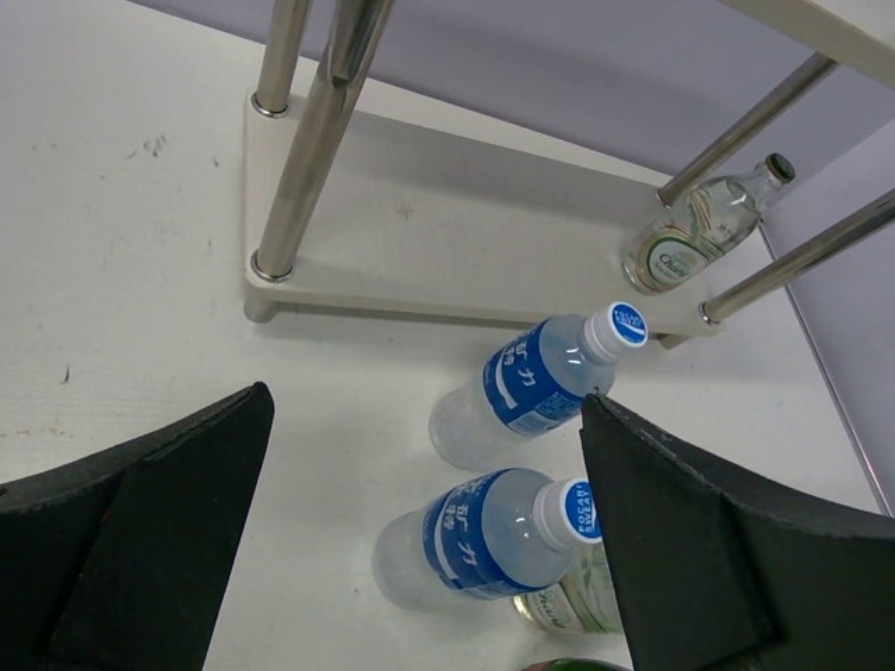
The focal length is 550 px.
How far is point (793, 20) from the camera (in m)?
0.247
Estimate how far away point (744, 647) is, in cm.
7.0
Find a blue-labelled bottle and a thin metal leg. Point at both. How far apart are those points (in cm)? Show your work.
Blue-labelled bottle: pixel (501, 537), depth ≈ 26.1 cm
Thin metal leg: pixel (358, 24), depth ≈ 22.9 cm
Gap in the image plane ≈ 23.6 cm
Depth gap = 26.1 − 22.9 = 3.2 cm
Straight-line distance = √(gap in the image plane² + depth gap²) = √(23.6² + 3.2²) = 23.8 cm
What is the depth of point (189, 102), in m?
0.496
